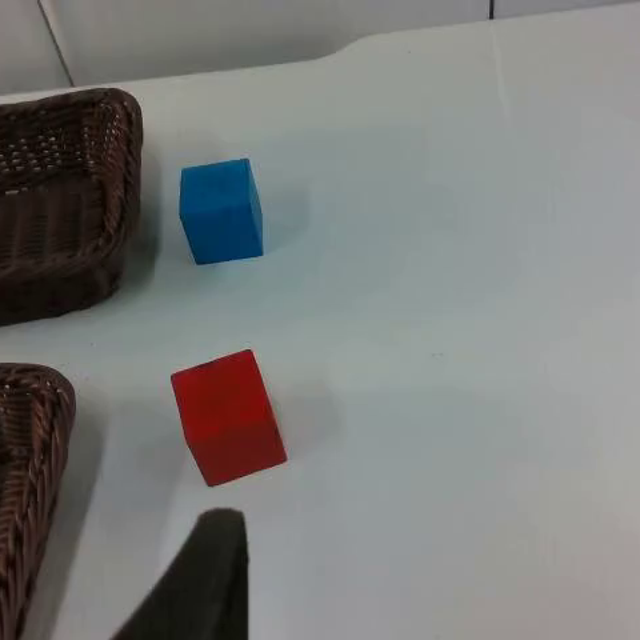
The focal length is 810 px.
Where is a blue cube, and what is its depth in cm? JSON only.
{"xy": [220, 211], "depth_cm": 54.0}
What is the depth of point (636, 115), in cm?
60.6
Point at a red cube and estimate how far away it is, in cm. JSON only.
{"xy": [228, 416], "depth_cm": 42.9}
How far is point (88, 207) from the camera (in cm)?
61.7
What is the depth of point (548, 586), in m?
0.393
